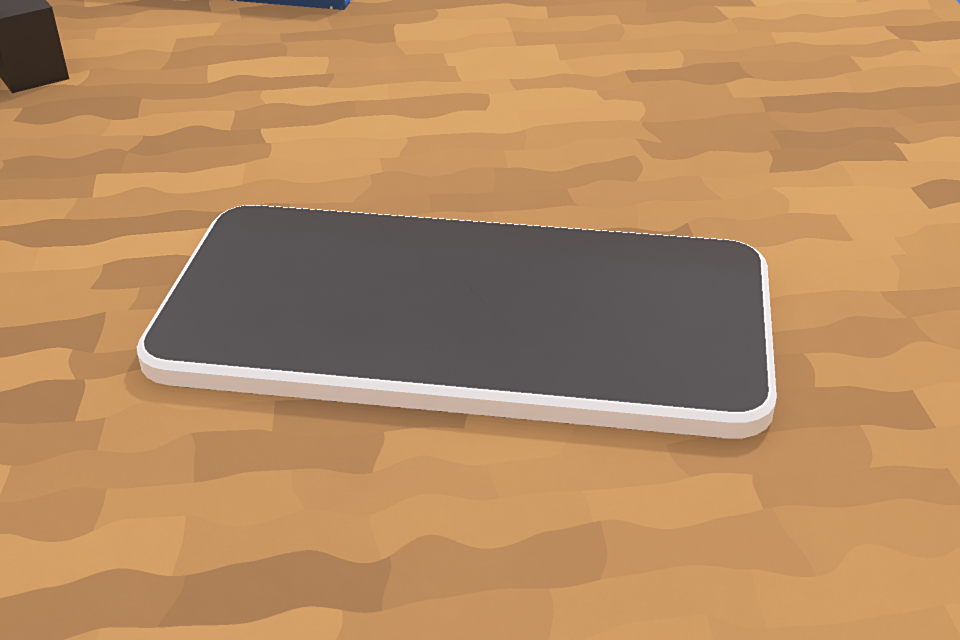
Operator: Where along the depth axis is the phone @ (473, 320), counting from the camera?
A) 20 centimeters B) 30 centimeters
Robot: B)
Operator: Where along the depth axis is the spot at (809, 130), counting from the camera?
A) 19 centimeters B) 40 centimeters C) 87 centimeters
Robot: B)
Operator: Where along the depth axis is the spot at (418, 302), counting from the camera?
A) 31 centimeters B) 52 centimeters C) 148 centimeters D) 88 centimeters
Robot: A)
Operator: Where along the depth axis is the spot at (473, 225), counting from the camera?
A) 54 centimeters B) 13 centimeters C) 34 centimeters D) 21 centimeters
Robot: C)
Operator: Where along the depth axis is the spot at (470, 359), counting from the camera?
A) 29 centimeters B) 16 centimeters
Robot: A)
